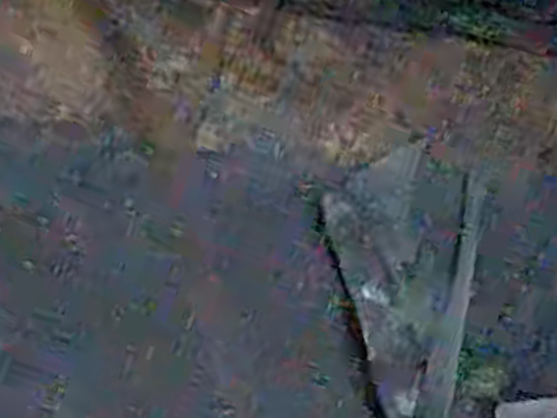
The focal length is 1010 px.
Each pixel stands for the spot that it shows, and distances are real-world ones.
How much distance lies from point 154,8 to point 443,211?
27.4 centimetres

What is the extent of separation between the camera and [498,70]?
30.11 inches

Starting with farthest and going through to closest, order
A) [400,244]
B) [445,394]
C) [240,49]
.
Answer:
1. [240,49]
2. [400,244]
3. [445,394]

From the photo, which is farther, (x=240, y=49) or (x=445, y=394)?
(x=240, y=49)

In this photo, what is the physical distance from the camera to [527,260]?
713 millimetres

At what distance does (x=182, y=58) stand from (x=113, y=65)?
0.051 m

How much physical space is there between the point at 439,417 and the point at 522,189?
191 mm

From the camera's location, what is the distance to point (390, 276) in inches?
28.22

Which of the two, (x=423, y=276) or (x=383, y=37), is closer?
(x=423, y=276)

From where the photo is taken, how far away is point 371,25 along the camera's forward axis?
790 mm

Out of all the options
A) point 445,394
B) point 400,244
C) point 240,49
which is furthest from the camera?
point 240,49

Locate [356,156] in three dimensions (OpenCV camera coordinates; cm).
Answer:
(5.8, -3.9, 76.2)

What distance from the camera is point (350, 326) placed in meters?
0.697

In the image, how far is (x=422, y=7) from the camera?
0.787m

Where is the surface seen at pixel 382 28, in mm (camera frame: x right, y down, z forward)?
(80, -138, 788)

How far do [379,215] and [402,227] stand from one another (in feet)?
0.061

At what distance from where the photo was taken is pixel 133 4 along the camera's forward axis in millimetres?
817

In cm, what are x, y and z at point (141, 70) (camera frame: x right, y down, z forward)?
(-10.2, -10.3, 80.0)

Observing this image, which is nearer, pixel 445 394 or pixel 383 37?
pixel 445 394

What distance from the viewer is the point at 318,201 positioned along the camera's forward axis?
74.9 cm

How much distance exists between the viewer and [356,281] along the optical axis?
2.348ft

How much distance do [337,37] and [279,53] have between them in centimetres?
4.6

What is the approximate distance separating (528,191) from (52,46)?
37.5 cm
